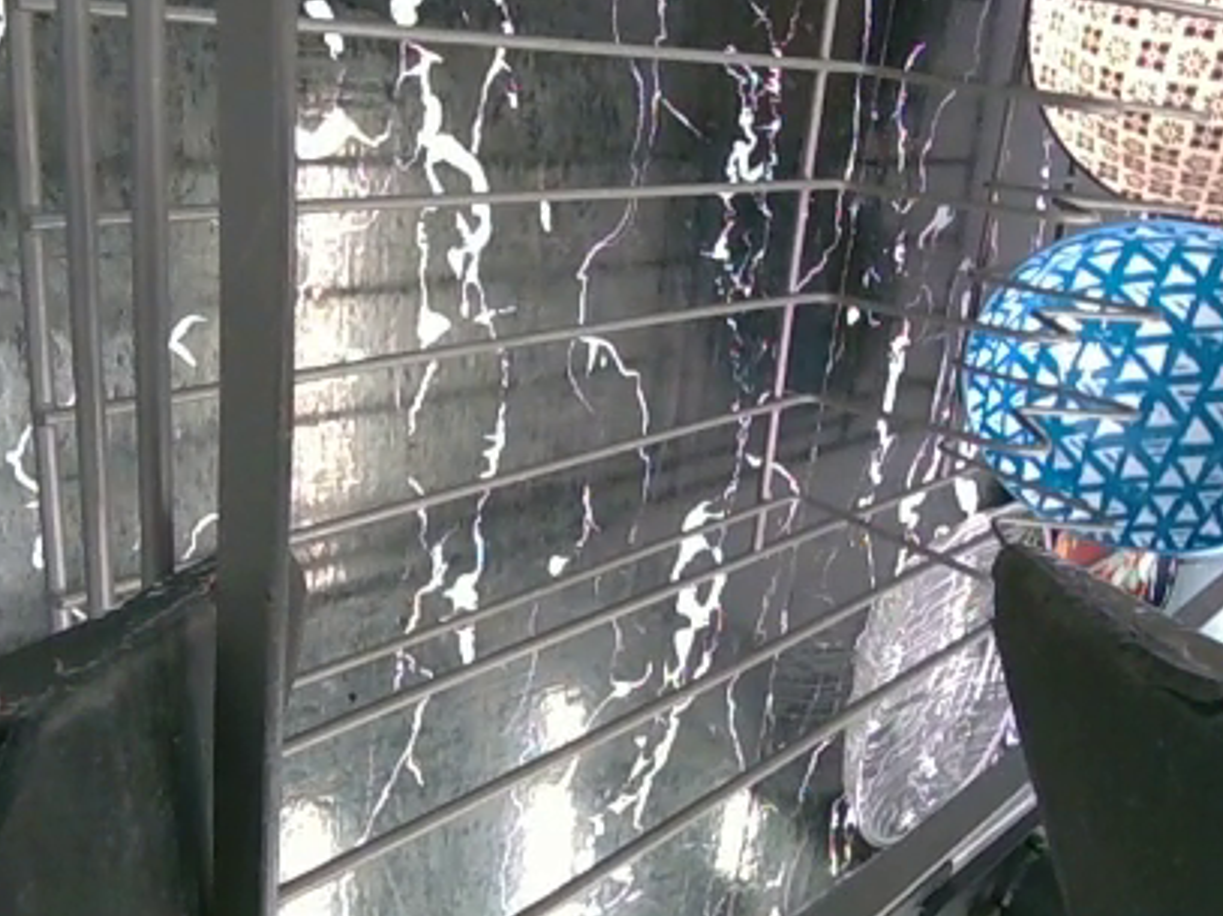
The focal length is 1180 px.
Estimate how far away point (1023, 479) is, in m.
0.393
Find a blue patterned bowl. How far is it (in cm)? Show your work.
Location: (1185, 424)
Endpoints: (1122, 545), (1193, 225)
Size in the image = sqrt((1193 - 1122)^2 + (545 - 225)^2) = 328 px
Physical size ≈ 10.3 cm
Depth = focal length * physical size / size in the image = 1180 * 10.3 / 328 = 37.1 cm
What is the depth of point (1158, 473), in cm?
36.9
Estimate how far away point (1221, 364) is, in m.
0.353
